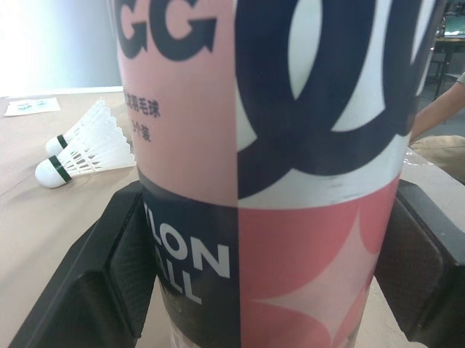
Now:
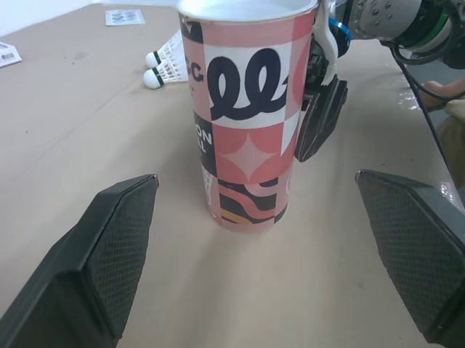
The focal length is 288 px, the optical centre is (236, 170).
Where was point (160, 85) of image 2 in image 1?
[64, 182]
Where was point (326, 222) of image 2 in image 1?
out of view
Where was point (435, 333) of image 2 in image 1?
on the gripper
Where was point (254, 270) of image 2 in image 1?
out of view
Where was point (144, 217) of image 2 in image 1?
on the gripper
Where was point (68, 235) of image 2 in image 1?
on the gripper
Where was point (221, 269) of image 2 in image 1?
out of view
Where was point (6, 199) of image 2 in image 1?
out of view
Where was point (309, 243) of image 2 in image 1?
out of view
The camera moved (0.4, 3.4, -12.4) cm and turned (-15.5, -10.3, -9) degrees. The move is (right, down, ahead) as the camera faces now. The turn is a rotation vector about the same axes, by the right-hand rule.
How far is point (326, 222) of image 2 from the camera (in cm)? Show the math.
Same point in image 1: out of view, so can't triangulate
Estimated depth ~ 21.5 cm
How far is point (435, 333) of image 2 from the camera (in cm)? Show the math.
Same point in image 1: it moves with the camera, so can't triangulate
Estimated depth ~ 6.4 cm
